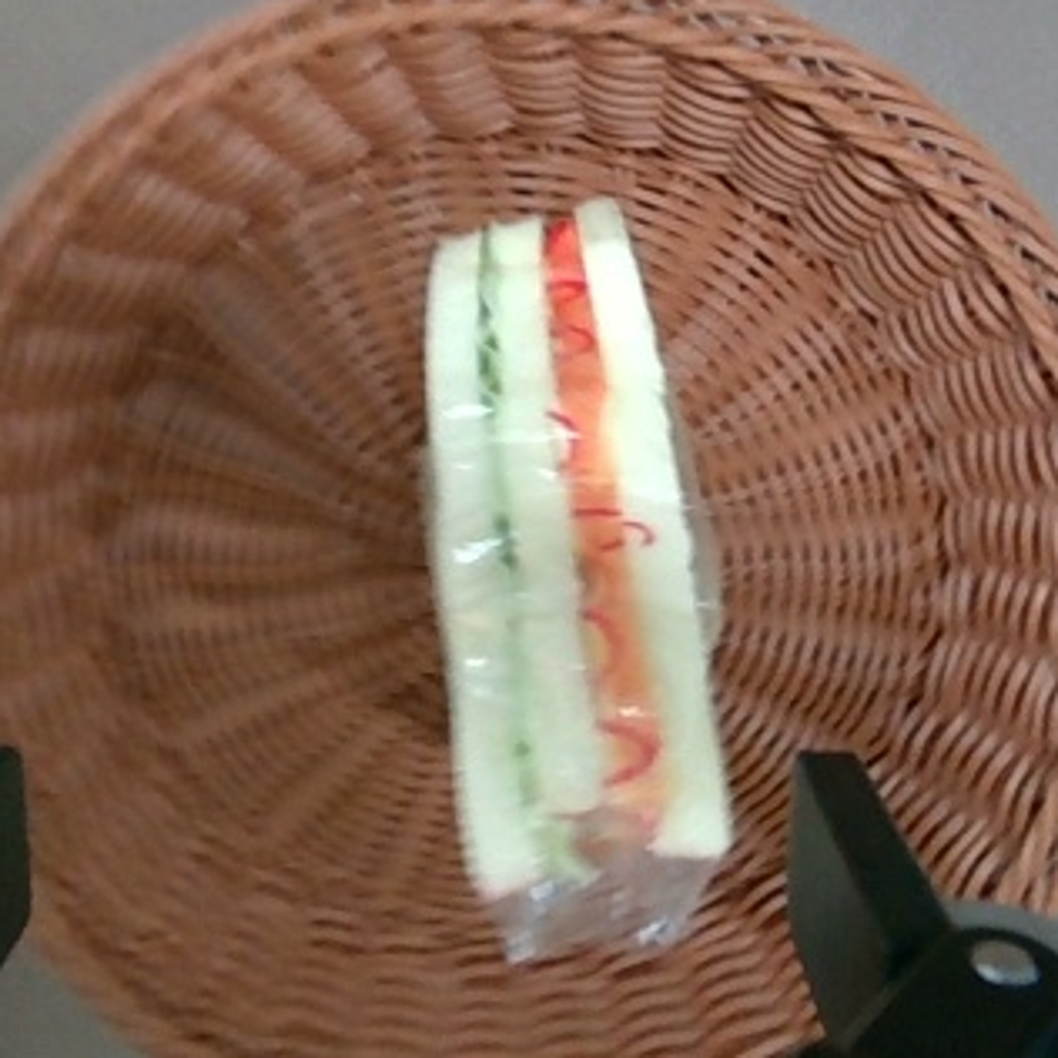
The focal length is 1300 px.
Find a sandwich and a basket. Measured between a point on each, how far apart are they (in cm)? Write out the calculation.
Sandwich: at (577, 570), depth: about 24.9 cm
Basket: at (138, 507), depth: about 34.3 cm
Difference across the image: about 11.1 cm
Depth difference = 34.3 - 24.9 = 9.4 cm
Distance = sqrt(difference across the image^2 + depth difference^2) = sqrt(11.1^2 + 9.4^2) = 14.5 cm
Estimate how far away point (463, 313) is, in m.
0.290
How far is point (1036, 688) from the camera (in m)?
0.306
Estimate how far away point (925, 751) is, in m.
0.332
